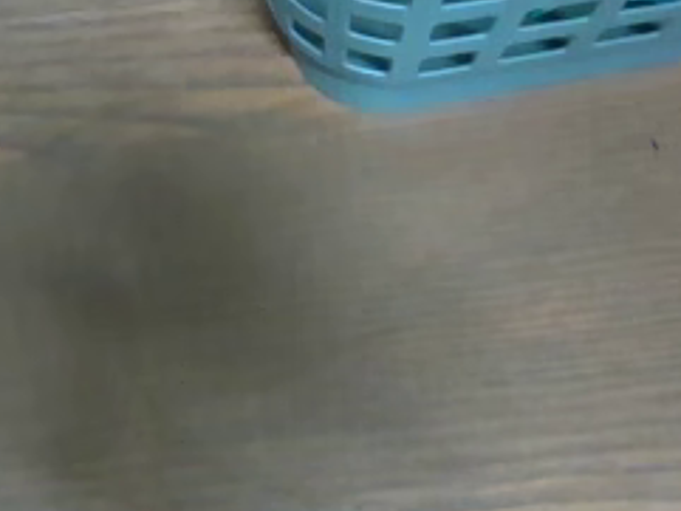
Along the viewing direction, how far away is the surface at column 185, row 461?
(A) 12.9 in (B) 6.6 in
A
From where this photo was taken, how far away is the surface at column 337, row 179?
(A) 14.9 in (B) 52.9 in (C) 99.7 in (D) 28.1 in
A
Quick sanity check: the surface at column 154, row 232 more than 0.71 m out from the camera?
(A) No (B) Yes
A
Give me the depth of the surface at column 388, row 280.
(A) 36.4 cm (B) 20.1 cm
A
